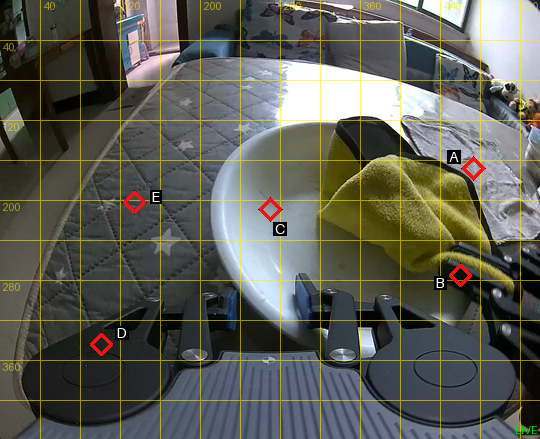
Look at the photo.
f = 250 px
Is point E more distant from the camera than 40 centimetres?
No
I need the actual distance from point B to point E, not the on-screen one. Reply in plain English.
roughly 27.8 centimetres
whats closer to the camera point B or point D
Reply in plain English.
Point D sits closer.
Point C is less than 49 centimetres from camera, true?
Yes
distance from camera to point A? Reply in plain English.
The depth is 30.5 centimetres.
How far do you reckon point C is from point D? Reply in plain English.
It comes to 16.7 centimetres.
